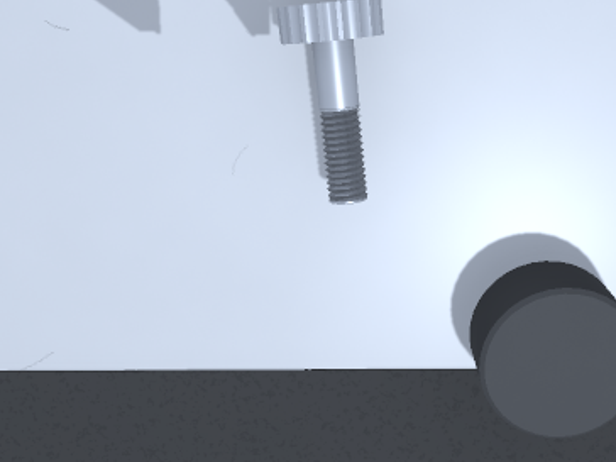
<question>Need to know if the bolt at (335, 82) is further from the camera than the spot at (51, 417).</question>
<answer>Nope</answer>
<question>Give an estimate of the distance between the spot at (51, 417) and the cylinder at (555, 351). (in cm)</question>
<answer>17.1 cm</answer>
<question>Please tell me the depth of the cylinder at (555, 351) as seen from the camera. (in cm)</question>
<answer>22.9 cm</answer>
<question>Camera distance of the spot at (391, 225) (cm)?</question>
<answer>25.4 cm</answer>
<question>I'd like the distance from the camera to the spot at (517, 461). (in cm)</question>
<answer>27.2 cm</answer>
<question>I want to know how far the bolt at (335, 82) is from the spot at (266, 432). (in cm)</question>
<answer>12.4 cm</answer>
